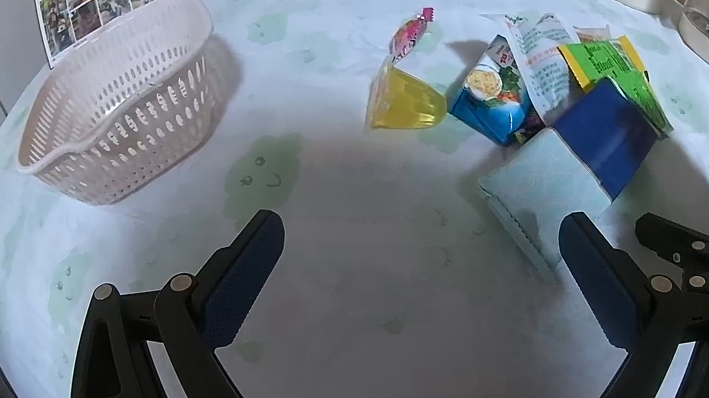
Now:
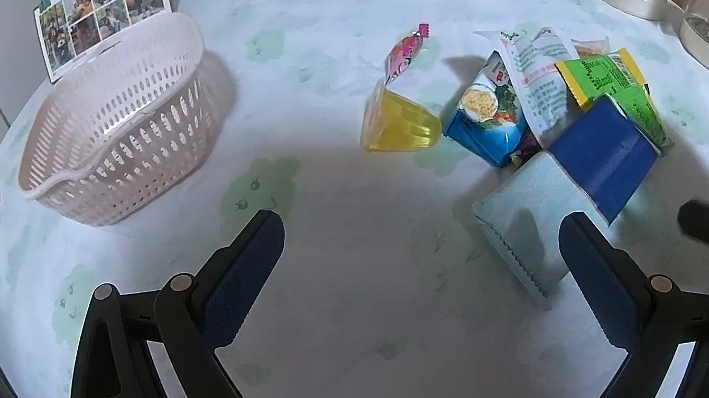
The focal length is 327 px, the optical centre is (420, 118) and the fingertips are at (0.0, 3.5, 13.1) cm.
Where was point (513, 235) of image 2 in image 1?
[519, 207]
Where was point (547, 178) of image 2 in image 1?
[551, 154]
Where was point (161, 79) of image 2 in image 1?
[164, 60]
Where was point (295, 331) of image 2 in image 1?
[296, 309]
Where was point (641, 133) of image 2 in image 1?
[641, 115]
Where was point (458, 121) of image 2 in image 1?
[463, 100]
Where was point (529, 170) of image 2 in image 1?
[533, 146]
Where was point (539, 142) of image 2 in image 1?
[543, 120]
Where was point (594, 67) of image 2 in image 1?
[595, 52]
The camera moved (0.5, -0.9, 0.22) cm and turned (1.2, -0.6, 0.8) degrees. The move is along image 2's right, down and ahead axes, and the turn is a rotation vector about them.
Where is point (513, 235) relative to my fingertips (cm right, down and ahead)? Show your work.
Match in image 1: (519, 207)
Lens distortion: too large to triangulate
Depth by eye ≈ 13.1 cm
Right of the camera ≈ 4.1 cm
Down from the camera ≈ 5.1 cm
From the fingertips = (right, down, depth) - fingertips = (4.1, 5.1, 13.1) - (0.0, 3.5, 13.1) = (4.1, 1.6, 0.0) cm
If I closed now, would that point be between the fingertips? maybe
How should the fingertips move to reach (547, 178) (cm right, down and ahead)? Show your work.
Match in image 1: (551, 154)
Lens distortion: too large to triangulate
Depth by eye ≈ 14.3 cm
Right of the camera ≈ 6.0 cm
Down from the camera ≈ 2.8 cm
From the fingertips = (right, down, depth) - fingertips = (6.0, 2.8, 14.3) - (0.0, 3.5, 13.1) = (6.0, -0.7, 1.2) cm
If I closed now, would that point be between the fingertips? no
